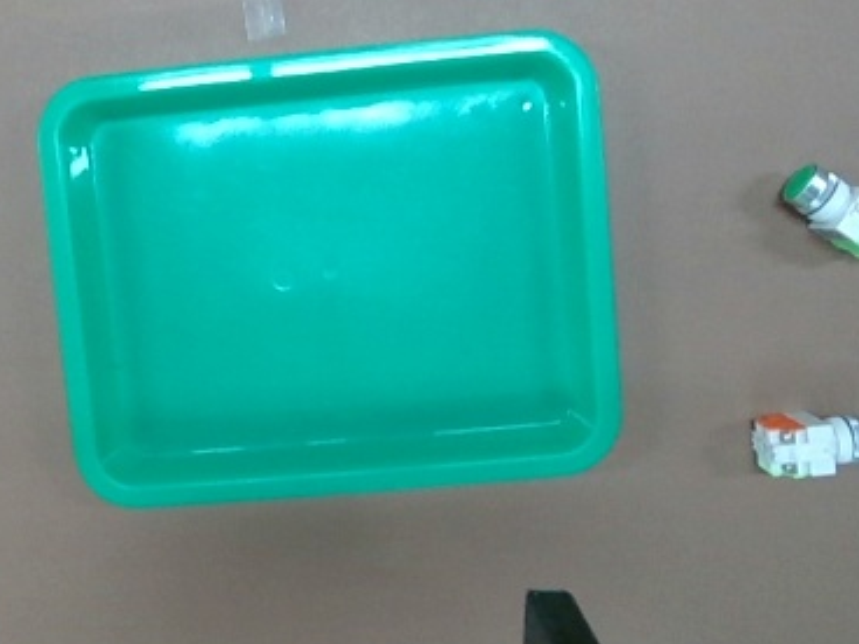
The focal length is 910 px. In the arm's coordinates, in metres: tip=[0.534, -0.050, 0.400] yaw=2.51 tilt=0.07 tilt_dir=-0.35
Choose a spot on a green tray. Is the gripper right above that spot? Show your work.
Green tray: pixel (337, 274)
Spot straight below the gripper: (345, 298)
Offset right in the picture ≈ -0.005 m
Offset up in the picture ≈ 0.015 m
Picture right, in the arm's axes = (cos(yaw), sin(yaw)) = (cos(2.51), sin(2.51)) = (-0.807, 0.590)
Picture up, in the arm's axes = (-sin(yaw), cos(yaw)) = (-0.590, -0.807)
Move = offset right × picture right + offset up × picture up = -0.005 × (-0.807, 0.590) + 0.015 × (-0.590, -0.807) = (-0.005, -0.015) m
New position = tip + move = (0.534, -0.050) + (-0.005, -0.015) = (0.529, -0.065) m
Distance to move = √((-0.005)² + (-0.015)²) = 0.016 m
Lined up (within 0.02 m)? 0.016 < 0.02, so yes
